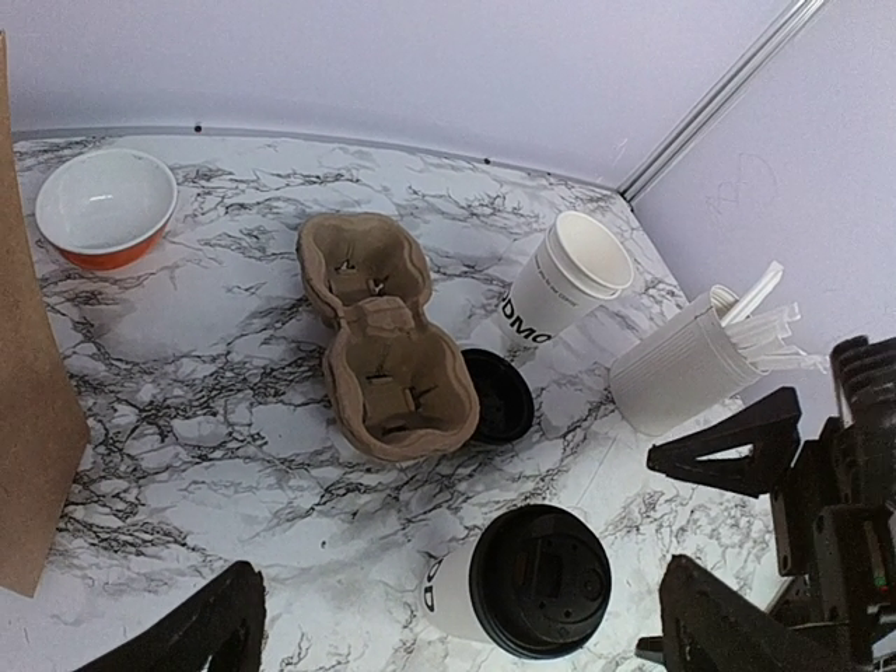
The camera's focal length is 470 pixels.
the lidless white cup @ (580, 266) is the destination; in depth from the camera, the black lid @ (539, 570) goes farther
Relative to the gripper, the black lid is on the right.
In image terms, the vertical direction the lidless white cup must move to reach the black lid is down.
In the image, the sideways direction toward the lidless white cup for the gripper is right.
